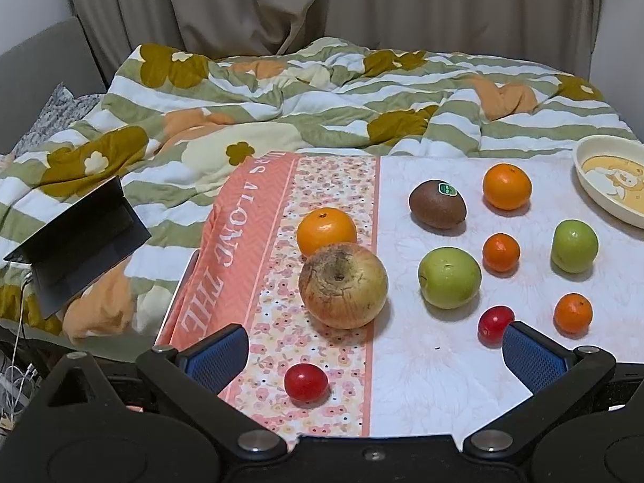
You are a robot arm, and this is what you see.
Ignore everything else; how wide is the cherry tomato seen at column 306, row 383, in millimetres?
The width of the cherry tomato seen at column 306, row 383 is 34 mm.
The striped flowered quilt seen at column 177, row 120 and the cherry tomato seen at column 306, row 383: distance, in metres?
Taking depth into account, the striped flowered quilt seen at column 177, row 120 and the cherry tomato seen at column 306, row 383 are 0.921 m apart.
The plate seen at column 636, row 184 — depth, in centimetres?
In this image, the depth of the plate seen at column 636, row 184 is roughly 47.8 cm.
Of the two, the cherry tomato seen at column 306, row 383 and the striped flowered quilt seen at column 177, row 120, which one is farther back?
Comparing how far the cherry tomato seen at column 306, row 383 and the striped flowered quilt seen at column 177, row 120 are from the camera, the farther is the striped flowered quilt.
